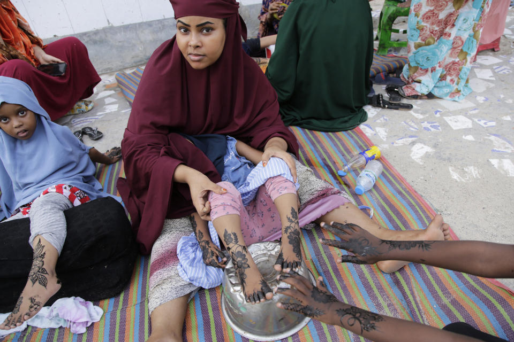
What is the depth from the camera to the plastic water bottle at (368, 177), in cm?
243.4
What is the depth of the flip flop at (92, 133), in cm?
354.1
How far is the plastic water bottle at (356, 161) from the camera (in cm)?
267.4
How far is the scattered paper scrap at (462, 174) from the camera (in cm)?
254.3
